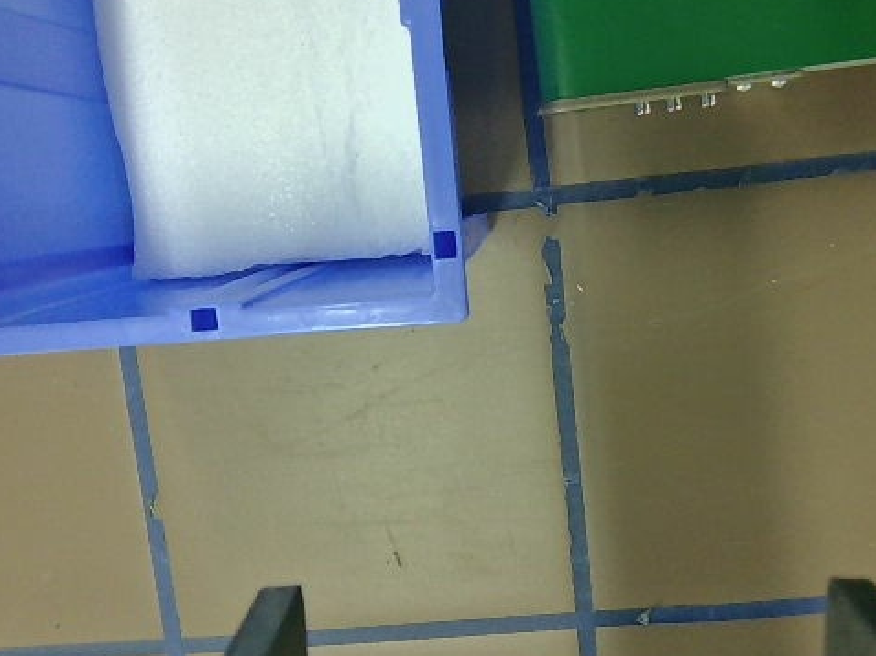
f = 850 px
Operator: The blue bin at (24, 153) — how much sideways and how much up or down to line up (inches)? Roughly is fine.
Robot: 8 inches left; 4 inches up
Operator: Can you tell how far the blue bin at (24, 153) is from the camera (inches)? Roughly is fine.
Robot: Roughly 14 inches
